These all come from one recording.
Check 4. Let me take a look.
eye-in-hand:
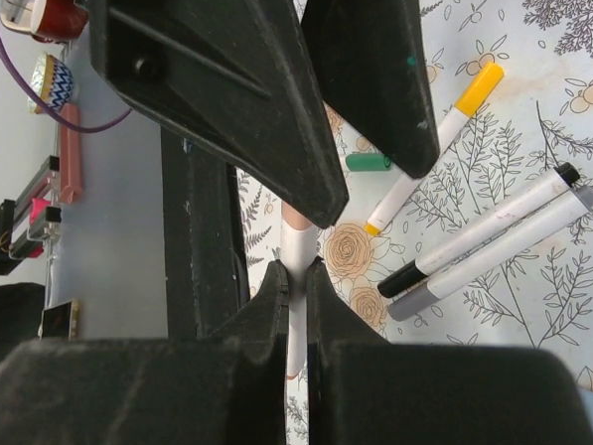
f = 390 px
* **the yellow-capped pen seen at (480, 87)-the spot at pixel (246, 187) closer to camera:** The yellow-capped pen seen at (480, 87)
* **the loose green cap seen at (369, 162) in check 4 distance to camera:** 10.3 in
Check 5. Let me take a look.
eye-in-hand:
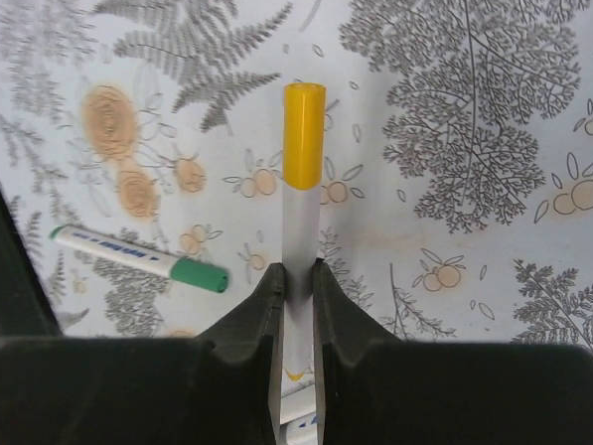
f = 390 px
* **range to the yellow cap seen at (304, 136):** 4.6 in
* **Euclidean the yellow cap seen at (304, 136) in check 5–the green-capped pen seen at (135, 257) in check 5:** 5.9 in
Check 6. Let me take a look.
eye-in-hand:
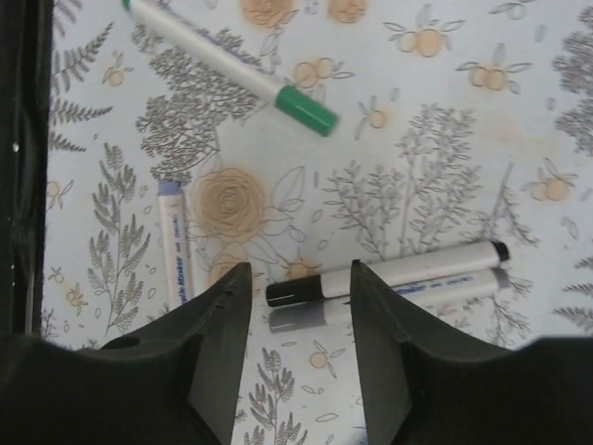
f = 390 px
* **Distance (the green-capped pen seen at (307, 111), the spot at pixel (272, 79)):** 0.9 in
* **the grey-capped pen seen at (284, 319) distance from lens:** 7.9 in
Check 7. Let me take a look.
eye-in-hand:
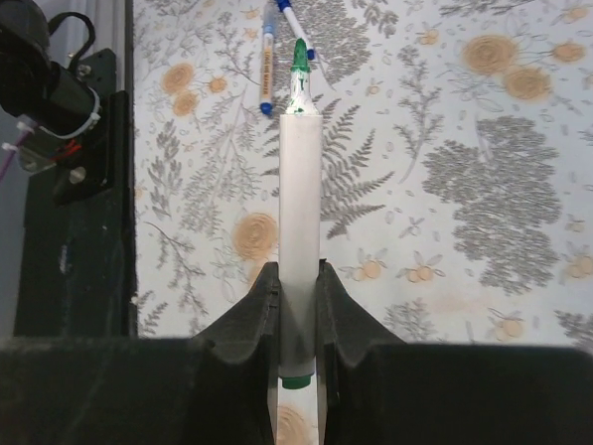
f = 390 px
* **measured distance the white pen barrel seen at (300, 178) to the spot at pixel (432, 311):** 7.0 in
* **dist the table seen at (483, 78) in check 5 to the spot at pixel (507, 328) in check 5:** 4.1 in
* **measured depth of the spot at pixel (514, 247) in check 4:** 7.7 in
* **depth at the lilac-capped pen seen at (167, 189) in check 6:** 8.1 in
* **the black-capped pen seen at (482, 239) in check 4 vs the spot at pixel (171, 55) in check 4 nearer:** The spot at pixel (171, 55) in check 4
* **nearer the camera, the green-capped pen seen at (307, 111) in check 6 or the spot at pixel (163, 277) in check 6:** The green-capped pen seen at (307, 111) in check 6
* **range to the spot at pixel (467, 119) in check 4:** 8.8 in
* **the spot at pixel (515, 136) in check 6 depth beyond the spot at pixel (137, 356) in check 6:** 4.8 in
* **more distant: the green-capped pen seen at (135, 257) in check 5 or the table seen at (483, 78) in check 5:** The green-capped pen
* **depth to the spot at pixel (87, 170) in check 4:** 26.7 in
